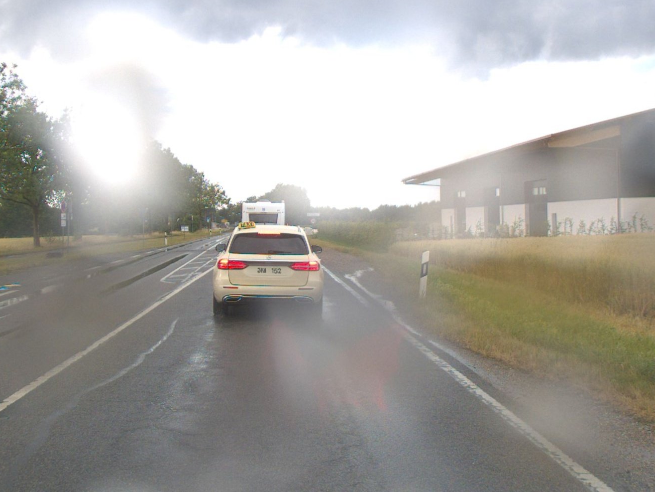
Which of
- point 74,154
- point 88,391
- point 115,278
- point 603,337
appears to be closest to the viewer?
point 88,391

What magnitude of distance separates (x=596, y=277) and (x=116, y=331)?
11124 mm

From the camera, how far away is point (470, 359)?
9.22m

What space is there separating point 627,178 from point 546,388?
5151 cm

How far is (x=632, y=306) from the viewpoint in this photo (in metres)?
16.0

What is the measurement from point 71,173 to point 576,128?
3960 cm

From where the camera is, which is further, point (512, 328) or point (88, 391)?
point (512, 328)

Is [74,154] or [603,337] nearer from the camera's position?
[603,337]

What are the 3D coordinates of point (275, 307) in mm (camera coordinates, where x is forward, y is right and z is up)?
(12448, -802, -902)

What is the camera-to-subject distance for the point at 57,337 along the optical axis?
1074 cm

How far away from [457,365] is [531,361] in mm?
771

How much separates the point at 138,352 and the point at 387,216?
1712 inches

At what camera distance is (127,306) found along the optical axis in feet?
48.2

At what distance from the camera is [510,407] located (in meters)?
6.83

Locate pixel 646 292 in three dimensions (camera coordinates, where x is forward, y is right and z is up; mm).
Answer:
(15760, 6074, -833)

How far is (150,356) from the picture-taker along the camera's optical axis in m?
9.11

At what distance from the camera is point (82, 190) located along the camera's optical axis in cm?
7254

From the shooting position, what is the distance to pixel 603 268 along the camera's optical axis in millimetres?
18025

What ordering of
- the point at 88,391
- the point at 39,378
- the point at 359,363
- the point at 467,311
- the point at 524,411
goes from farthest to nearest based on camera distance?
the point at 467,311, the point at 359,363, the point at 39,378, the point at 88,391, the point at 524,411

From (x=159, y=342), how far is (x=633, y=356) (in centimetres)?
562

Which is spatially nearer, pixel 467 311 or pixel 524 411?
pixel 524 411

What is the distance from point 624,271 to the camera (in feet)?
54.3

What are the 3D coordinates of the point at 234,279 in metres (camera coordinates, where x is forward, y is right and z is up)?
(12.47, -1.45, -0.50)
